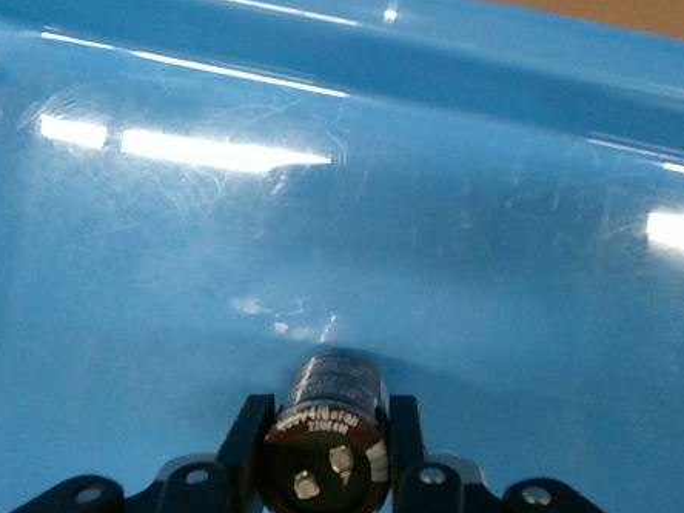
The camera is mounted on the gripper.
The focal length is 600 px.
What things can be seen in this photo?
A dark cylindrical capacitor, a black two-fingered gripper, and a shiny blue surface with a bit of brown at the top corner.

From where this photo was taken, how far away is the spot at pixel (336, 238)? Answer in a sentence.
The range from the camera to the spot at pixel (336, 238) is 7.0 inches.

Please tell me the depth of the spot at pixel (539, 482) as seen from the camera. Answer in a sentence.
The spot at pixel (539, 482) is at a depth of 4.5 inches.

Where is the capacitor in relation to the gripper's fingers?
The capacitor is between the two black gripper fingers.

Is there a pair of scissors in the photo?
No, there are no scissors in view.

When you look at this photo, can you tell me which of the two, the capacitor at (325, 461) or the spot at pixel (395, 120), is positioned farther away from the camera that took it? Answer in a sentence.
When the capacitor at (325, 461) and the spot at pixel (395, 120) are compared by camera distance, the farther is the spot at pixel (395, 120).

